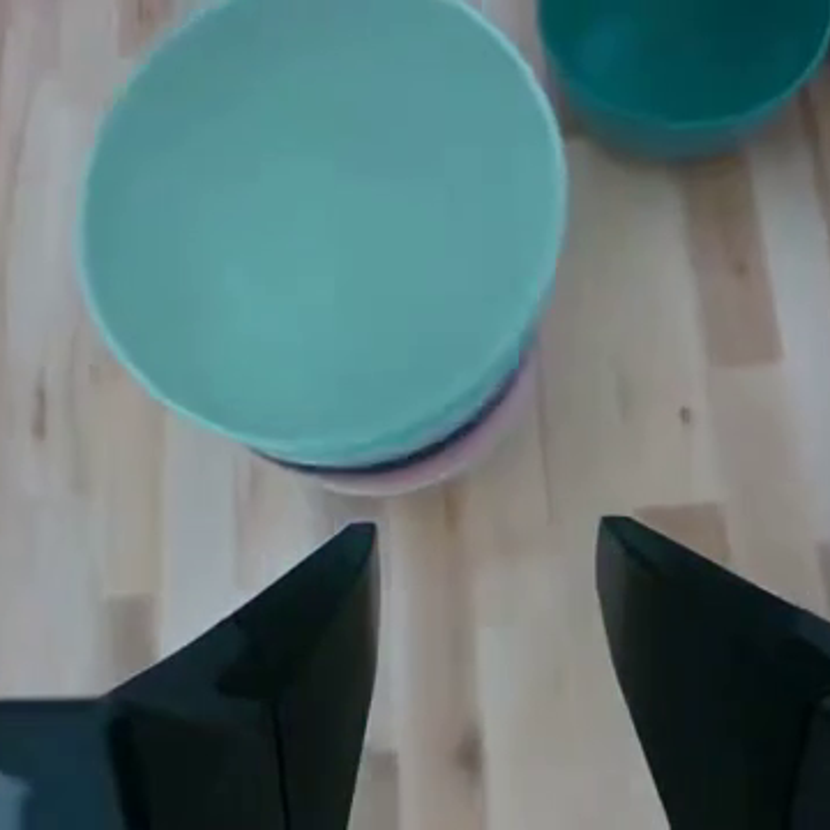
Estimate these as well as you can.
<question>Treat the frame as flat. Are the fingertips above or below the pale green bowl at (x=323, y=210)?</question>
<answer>Below.</answer>
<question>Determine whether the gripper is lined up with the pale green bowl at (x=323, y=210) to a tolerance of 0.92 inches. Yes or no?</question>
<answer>No.</answer>
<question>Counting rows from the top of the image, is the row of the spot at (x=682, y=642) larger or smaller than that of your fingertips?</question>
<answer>Larger.</answer>
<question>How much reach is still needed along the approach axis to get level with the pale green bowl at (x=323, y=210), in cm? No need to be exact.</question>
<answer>Approximately 17 centimetres.</answer>
